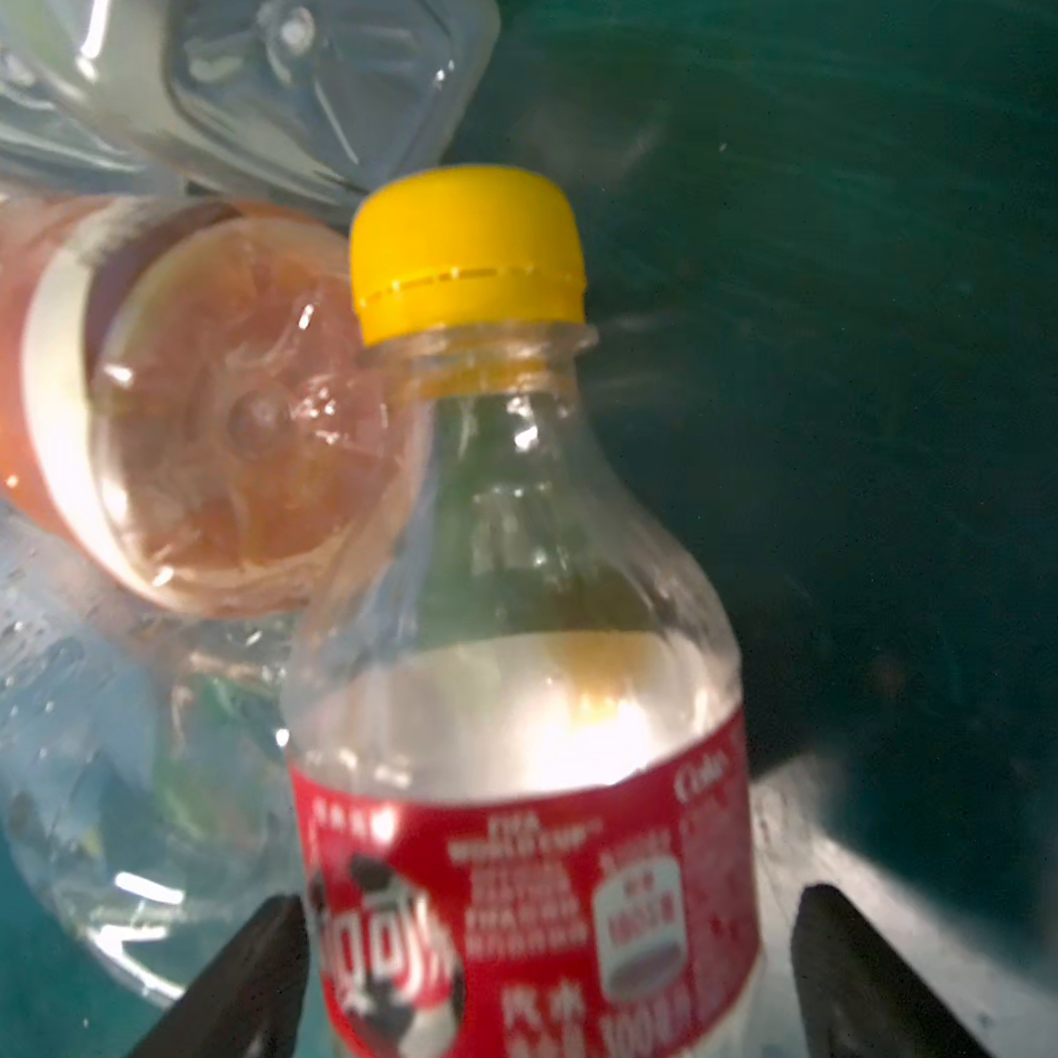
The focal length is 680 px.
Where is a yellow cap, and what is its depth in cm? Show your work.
Position in the image: (461, 239)
Edge pixels: (351, 262), (578, 238)
Span in the image = √((578 − 351)² + (262 − 238)²) = 228 px
Physical span ≈ 2.8 cm
Distance = focal length × physical span ÷ span in the image = 680 × 2.8 ÷ 228 = 8.4 cm
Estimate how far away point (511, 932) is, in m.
0.066
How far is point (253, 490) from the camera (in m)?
0.091
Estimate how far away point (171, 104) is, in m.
0.088
